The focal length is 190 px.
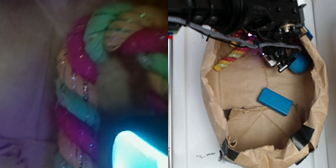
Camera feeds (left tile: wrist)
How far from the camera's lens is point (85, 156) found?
0.259 feet

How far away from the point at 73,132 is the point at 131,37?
41 millimetres

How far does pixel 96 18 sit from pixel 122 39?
0.040 feet

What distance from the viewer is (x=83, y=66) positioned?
78mm

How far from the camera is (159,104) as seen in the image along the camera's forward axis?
3.04 inches

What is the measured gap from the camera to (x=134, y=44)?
0.232 feet

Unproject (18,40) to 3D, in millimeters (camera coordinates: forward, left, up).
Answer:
(77, 27, 18)

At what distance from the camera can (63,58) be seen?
0.267ft

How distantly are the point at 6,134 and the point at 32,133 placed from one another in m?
0.011

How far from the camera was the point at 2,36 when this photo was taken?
0.074m

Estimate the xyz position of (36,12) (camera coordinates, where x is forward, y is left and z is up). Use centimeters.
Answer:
(7.9, 1.9, 3.1)

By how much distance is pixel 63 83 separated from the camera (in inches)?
3.22

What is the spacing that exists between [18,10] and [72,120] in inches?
1.99

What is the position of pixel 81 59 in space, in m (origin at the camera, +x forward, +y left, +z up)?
(0.078, 0.001, 0.009)

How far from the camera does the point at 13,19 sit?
0.247 ft

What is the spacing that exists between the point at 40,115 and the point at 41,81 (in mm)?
15

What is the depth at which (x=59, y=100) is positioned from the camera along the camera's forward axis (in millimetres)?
83
